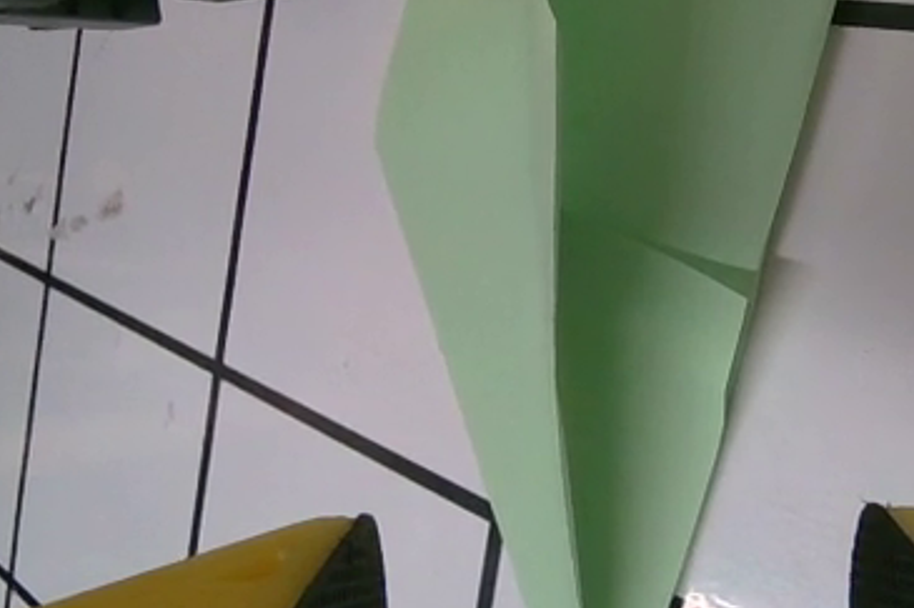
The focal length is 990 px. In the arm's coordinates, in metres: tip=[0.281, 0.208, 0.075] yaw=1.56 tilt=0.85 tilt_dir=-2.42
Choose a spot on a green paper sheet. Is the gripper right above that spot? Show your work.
Green paper sheet: at (617, 13)
Spot straight below the gripper: (889, 475)
Error right in the picture ~ -0.044 m
Error up in the picture ~ 0.079 m
Picture right, in the arm's axes = (cos(yaw), sin(yaw)) = (cos(1.56), sin(1.56)) = (0.011, 1.000)
Picture up, in the arm's axes = (-sin(yaw), cos(yaw)) = (-1.000, 0.011)
Move = error right * picture right + error up * picture up = -0.044 * (0.011, 1.000) + 0.079 * (-1.000, 0.011) = (-0.079, -0.043) m
Target = tip + move = (0.281, 0.208) + (-0.079, -0.043) = (0.202, 0.165) m
Distance to move = sqrt((-0.079)**2 + (-0.043)**2) = 0.090 m
Lined up (within 0.02 m)? 0.090 >= 0.02, so no
